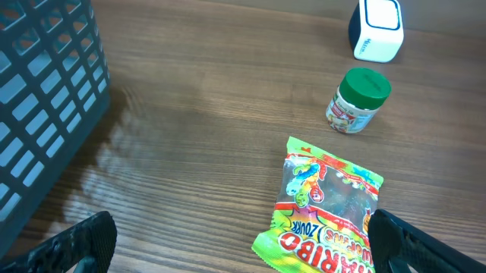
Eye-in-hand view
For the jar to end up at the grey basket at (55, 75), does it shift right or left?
left
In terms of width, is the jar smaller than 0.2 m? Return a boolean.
true
